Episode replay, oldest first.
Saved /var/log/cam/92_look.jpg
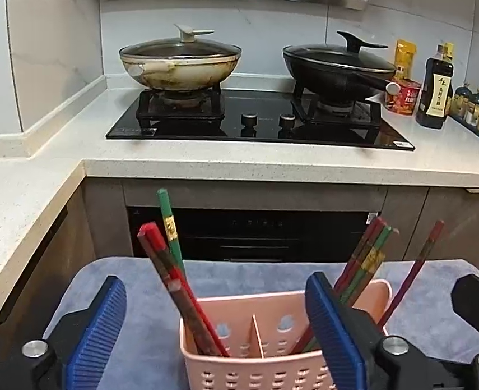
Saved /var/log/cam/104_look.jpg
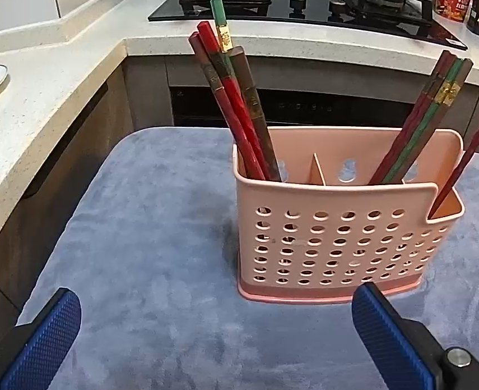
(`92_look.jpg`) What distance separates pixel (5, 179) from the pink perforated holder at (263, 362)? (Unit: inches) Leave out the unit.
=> 24
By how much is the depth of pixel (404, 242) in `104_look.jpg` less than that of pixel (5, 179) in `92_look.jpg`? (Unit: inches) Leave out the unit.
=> 13
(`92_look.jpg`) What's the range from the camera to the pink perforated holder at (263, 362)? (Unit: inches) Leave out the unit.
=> 9
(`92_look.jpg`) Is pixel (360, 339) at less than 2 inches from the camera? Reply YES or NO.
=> NO
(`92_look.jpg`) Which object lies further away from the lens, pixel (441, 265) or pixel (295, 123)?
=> pixel (295, 123)
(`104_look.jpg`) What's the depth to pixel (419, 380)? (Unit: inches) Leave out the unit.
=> 3
